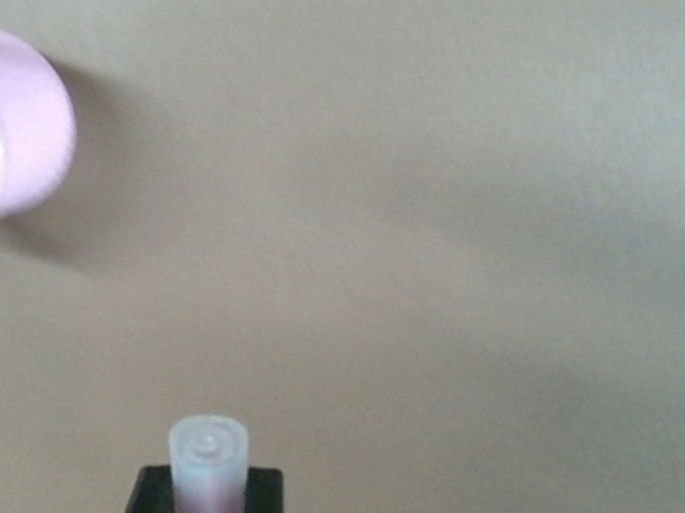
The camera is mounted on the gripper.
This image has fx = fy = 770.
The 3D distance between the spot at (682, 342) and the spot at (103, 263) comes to 11 inches.
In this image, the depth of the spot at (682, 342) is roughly 15 inches.
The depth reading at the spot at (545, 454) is 15 inches.
